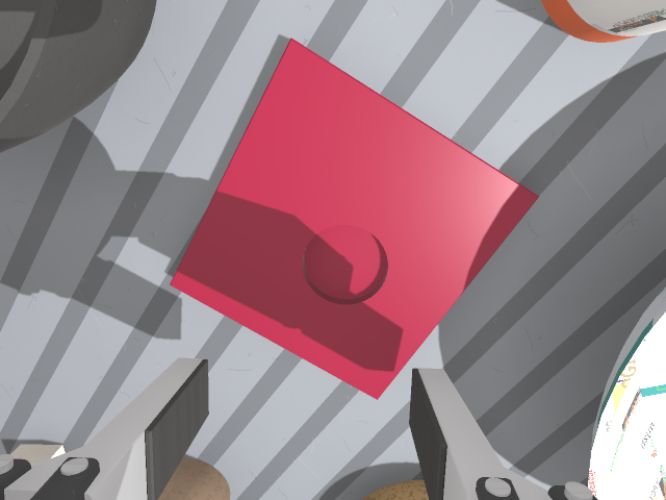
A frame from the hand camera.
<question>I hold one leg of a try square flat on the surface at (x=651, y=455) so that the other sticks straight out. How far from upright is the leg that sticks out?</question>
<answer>48°.</answer>
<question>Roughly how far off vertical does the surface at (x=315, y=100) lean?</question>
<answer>90°.</answer>
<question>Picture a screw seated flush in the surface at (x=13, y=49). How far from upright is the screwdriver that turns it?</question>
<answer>0°.</answer>
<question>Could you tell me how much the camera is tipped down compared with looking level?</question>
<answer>70°.</answer>
